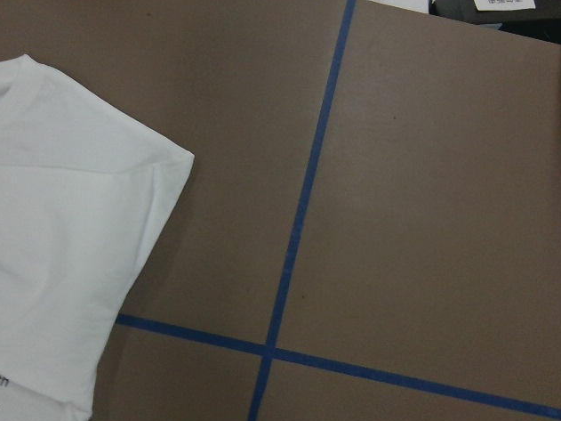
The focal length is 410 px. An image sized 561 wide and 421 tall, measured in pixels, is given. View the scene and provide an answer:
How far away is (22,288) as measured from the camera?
383 millimetres

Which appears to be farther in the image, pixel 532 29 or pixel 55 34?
pixel 532 29

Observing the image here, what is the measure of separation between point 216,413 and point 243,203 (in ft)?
0.649

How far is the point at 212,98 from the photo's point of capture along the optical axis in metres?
0.439

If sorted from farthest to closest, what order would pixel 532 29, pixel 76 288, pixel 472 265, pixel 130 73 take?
1. pixel 532 29
2. pixel 130 73
3. pixel 472 265
4. pixel 76 288

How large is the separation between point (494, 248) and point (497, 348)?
3.84 inches

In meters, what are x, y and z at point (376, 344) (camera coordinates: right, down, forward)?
(0.092, 0.129, 0.394)

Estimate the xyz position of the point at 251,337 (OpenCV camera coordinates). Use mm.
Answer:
(-28, 121, 390)

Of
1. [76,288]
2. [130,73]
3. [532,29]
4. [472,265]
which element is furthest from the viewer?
[532,29]

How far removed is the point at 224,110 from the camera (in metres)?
0.436

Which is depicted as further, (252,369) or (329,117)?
(329,117)

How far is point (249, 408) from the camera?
0.378 metres

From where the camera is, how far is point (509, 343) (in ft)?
1.312

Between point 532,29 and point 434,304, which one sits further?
point 532,29

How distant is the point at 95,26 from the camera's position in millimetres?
449

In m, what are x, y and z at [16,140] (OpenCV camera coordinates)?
(-0.269, -0.072, 0.419)

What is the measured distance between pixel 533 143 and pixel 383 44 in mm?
196

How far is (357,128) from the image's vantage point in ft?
1.440

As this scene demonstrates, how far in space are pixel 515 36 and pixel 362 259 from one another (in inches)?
12.52

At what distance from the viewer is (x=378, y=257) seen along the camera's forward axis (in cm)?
41.1

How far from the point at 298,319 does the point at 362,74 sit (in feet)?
0.889

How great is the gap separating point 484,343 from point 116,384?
13.81 inches

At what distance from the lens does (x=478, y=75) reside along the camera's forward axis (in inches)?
18.01
